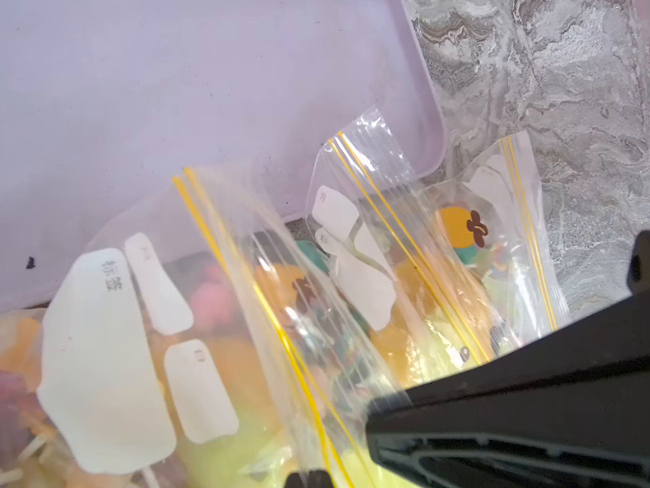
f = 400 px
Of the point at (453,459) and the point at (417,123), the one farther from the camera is the point at (417,123).
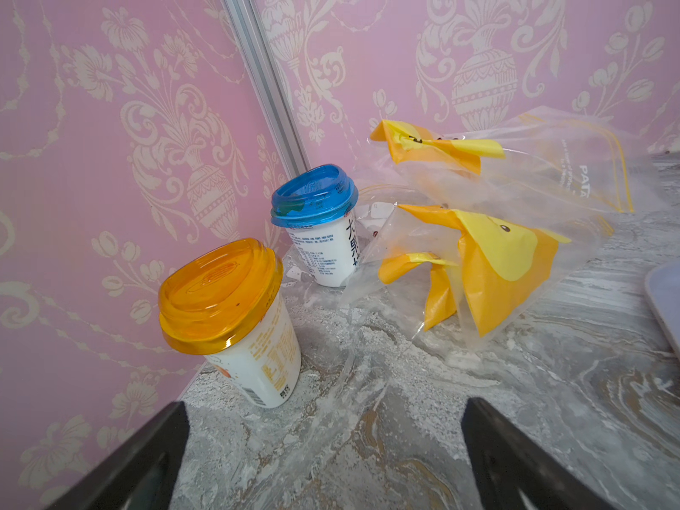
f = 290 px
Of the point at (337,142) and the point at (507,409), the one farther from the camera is the point at (337,142).
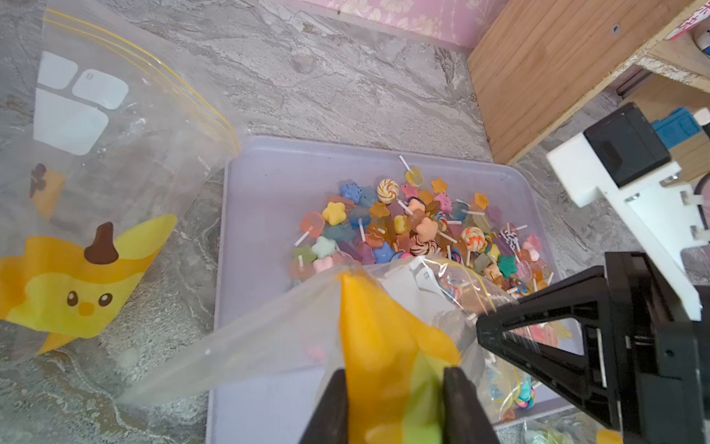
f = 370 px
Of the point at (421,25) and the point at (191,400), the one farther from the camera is the point at (421,25).
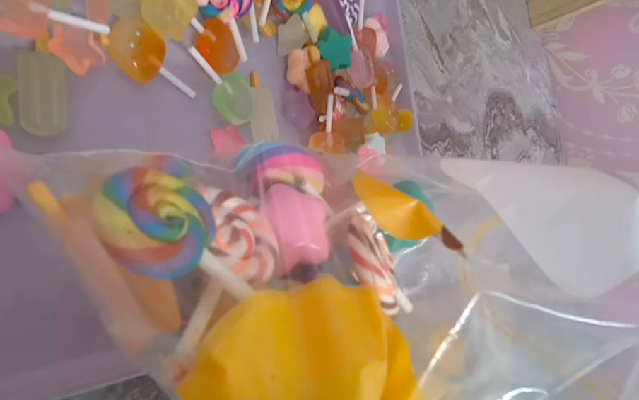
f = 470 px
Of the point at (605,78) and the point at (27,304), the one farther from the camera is the point at (605,78).
